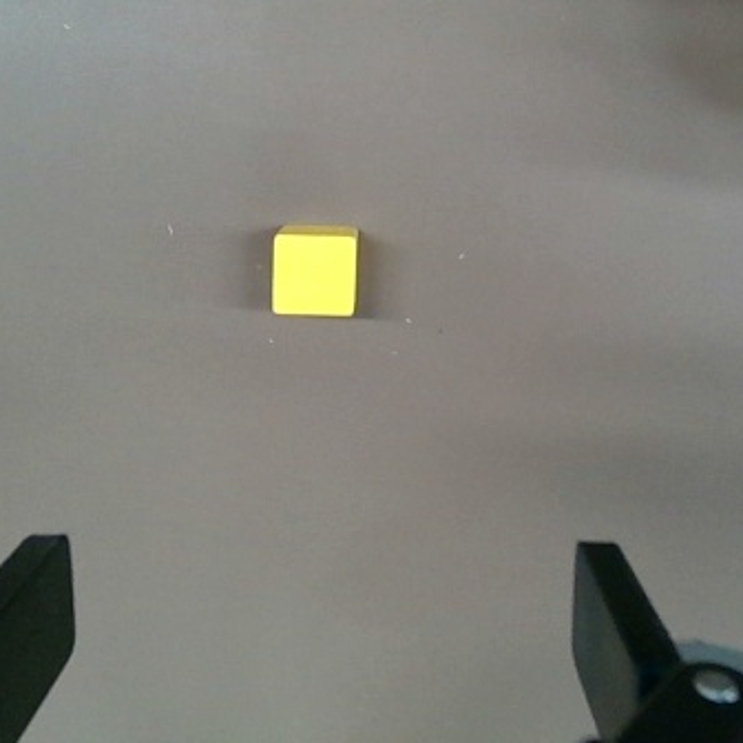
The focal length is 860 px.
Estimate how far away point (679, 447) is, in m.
0.590
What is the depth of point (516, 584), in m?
0.606
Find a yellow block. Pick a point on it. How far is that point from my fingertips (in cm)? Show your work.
Where the fingertips would meet: at (331, 562), depth: about 16.4 cm
Yellow block: at (317, 257), depth: about 51.6 cm
Ahead = object depth - fingertip depth = 51.6 - 16.4 = 35.2 cm
Right of the fingertips: about -3.2 cm
Down from the fingertips: about -5.6 cm
Total distance = sqrt(ahead^2 + right^2 + down^2) = sqrt(35.2^2 + (-3.2)^2 + (-5.6)^2) = 35.8 cm
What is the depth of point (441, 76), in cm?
55.1
